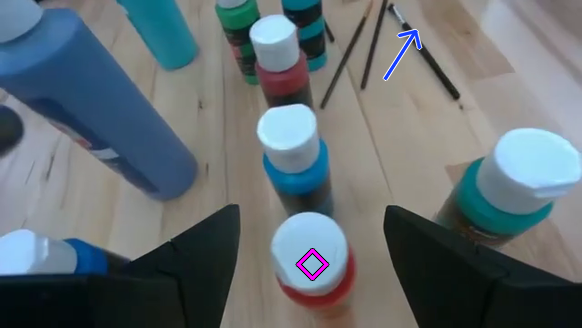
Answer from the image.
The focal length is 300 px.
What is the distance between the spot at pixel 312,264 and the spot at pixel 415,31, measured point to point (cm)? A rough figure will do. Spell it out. twenty-eight centimetres
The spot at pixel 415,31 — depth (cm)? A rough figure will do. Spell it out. twenty-nine centimetres
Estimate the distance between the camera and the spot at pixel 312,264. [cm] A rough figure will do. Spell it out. ten centimetres
